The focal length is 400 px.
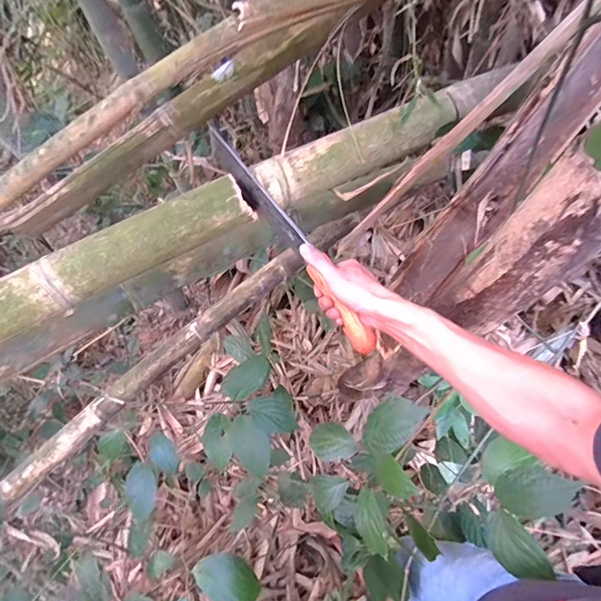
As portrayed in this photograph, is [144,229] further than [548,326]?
No

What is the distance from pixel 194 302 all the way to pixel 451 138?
1.437m

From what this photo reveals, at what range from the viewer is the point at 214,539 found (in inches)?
52.92

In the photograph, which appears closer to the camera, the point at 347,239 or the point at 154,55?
the point at 347,239

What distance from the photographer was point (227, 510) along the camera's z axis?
1366 millimetres

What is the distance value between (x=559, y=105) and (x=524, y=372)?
0.486 meters

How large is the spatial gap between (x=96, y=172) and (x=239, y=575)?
776mm

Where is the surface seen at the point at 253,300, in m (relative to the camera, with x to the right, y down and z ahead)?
(-0.132, 0.001, 1.127)

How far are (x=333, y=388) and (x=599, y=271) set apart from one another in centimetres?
84.2

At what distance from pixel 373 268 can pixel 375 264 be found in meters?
0.022

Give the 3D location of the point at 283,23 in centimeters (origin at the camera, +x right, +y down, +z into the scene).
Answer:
(-2.3, -37.7, 55.0)

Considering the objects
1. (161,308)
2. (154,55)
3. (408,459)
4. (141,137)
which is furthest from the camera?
(161,308)

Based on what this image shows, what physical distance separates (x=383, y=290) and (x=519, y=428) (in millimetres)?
204

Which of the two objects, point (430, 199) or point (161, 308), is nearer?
point (430, 199)

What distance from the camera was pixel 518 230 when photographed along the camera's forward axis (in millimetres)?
429

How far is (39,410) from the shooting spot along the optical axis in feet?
5.261

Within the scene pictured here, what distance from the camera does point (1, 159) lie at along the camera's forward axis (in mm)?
1532

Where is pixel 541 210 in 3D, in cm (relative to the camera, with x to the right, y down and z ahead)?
(23.8, -8.8, 39.6)

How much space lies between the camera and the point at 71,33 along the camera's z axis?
123.6 cm

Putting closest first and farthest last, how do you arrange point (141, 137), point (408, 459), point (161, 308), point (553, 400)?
point (553, 400)
point (141, 137)
point (408, 459)
point (161, 308)

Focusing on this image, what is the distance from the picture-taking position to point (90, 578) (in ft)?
3.173

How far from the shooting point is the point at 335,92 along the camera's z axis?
137.8 centimetres

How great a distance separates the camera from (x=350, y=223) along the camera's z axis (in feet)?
3.892
